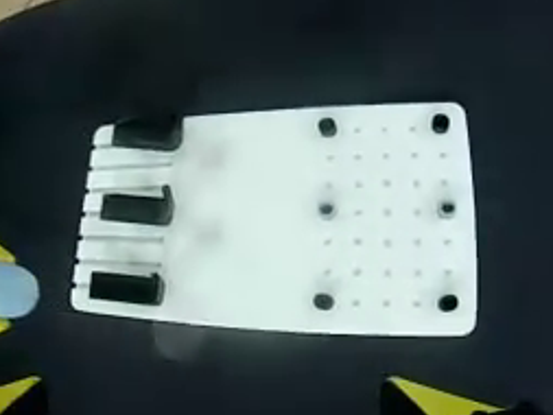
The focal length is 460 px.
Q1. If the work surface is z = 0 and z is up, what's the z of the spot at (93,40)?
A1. 0.0 centimetres

